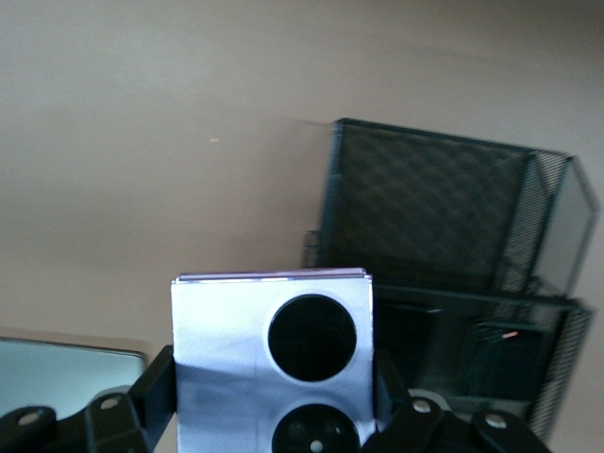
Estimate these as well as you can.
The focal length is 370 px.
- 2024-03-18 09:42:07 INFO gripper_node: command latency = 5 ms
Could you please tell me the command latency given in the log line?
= The command latency is 5 ms.
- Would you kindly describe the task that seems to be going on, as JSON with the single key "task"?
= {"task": "handling a phone near a black mesh organiser"}
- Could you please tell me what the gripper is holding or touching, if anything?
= A pale phone with two round lenses
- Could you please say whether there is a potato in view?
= No, there is no potato in view.
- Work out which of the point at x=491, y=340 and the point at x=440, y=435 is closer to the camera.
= point at x=440, y=435
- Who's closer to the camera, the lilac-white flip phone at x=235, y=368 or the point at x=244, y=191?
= lilac-white flip phone at x=235, y=368
